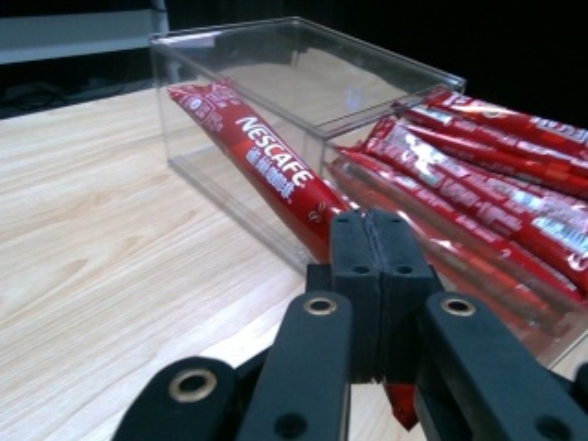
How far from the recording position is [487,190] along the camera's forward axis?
0.675 feet

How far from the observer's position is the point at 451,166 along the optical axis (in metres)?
0.22

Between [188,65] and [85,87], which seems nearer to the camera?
[188,65]

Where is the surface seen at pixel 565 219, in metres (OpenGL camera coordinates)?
(0.138, 0.000, -0.191)

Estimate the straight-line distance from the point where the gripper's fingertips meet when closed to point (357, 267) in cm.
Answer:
3.2

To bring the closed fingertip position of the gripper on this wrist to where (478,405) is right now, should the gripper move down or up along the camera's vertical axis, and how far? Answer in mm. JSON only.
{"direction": "down", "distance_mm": 17}

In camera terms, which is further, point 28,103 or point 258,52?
point 28,103

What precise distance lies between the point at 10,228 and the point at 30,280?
58 mm

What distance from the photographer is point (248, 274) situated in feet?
0.91

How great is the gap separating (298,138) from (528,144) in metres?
0.14

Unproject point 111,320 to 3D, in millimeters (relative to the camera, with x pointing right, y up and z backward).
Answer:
(-107, -59, -244)

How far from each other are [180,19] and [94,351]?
1.91 metres

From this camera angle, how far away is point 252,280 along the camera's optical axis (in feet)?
0.90

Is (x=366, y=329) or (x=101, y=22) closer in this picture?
(x=366, y=329)

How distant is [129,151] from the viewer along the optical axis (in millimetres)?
386

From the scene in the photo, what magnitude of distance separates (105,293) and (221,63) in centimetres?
20.6

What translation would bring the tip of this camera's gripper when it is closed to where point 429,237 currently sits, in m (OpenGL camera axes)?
(0.048, -0.001, -0.081)

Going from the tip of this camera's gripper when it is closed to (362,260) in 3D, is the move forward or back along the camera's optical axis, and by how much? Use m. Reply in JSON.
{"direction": "back", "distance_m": 0.029}

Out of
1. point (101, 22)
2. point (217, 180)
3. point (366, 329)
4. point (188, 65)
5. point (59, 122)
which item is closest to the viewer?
point (366, 329)

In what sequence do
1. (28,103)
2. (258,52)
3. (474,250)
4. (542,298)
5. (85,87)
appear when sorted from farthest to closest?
1. (85,87)
2. (28,103)
3. (258,52)
4. (474,250)
5. (542,298)

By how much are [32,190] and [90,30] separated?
156.4cm

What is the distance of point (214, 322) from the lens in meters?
0.25

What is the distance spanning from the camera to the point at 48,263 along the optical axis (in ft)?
0.90

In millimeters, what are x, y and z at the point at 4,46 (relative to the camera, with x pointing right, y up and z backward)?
(-1002, 605, -1465)

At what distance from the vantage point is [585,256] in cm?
17.0

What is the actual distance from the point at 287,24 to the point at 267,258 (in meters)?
0.23

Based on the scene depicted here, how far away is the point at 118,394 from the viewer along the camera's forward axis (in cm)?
21.0
